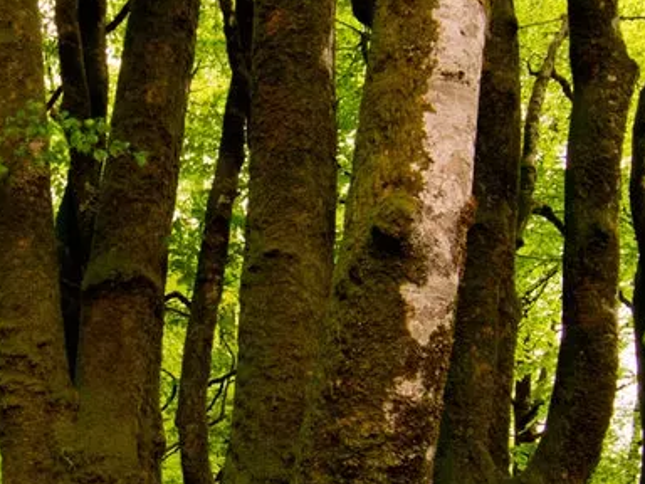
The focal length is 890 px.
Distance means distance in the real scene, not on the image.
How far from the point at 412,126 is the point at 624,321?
32.9 ft

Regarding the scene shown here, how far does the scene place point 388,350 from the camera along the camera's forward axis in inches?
108

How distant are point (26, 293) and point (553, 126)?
803 centimetres

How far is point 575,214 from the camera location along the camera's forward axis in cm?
453

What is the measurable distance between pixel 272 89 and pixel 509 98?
4.31ft

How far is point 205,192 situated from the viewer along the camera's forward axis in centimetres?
903

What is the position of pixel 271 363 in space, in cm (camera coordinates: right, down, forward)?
(-22, 48, 352)

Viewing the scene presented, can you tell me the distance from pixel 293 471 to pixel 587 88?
248 centimetres

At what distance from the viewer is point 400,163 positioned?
282cm

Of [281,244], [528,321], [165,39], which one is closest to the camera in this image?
[281,244]

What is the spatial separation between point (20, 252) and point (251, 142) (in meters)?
1.85

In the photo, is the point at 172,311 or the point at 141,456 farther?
the point at 172,311

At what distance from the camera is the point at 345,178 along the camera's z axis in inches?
356

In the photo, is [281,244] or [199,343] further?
[199,343]

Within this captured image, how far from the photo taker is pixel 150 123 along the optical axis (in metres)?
5.06

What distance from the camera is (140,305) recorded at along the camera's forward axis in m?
4.92

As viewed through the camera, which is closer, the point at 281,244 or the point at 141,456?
the point at 281,244

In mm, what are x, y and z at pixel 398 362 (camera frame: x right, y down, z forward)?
(204, 356, 2755)

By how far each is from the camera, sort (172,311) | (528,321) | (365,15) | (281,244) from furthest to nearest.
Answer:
1. (528,321)
2. (172,311)
3. (365,15)
4. (281,244)

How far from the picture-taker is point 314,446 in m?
2.81

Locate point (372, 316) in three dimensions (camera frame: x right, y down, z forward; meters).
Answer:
(0.13, 0.22, 2.77)

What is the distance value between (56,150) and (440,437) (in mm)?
2406

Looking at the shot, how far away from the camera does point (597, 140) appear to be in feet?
14.9
